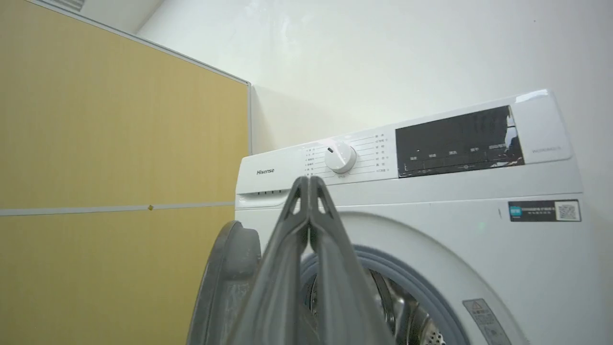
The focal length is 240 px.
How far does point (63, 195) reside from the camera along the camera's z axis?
0.696 m

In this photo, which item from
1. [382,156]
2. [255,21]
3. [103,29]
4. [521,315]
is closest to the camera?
[521,315]

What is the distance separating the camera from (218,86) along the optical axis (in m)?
1.146

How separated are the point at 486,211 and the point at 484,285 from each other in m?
0.098

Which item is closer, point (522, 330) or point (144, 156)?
point (522, 330)

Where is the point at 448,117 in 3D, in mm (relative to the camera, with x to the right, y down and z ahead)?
(218, -82, 352)

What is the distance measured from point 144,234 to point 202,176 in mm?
318

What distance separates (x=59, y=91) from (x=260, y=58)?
80.8 cm

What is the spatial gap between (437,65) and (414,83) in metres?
0.079

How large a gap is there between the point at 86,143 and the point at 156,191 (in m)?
0.273

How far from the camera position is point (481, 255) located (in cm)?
29.8

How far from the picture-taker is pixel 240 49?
1284mm

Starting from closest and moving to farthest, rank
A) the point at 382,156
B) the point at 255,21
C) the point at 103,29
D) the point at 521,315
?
the point at 521,315
the point at 382,156
the point at 103,29
the point at 255,21

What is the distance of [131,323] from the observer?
32.32 inches

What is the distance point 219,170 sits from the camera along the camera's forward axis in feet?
3.704

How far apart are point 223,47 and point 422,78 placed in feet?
3.751

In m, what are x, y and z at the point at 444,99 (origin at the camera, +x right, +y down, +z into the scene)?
(0.422, -0.218, 0.704)

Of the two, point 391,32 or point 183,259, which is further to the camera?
point 183,259

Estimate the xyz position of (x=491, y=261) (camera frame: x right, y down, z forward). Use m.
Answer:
(0.238, 0.115, 0.290)

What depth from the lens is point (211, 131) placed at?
1.106 metres

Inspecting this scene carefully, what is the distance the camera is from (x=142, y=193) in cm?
87.4

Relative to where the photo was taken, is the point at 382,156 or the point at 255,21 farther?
the point at 255,21

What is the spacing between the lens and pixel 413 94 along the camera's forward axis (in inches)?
29.92
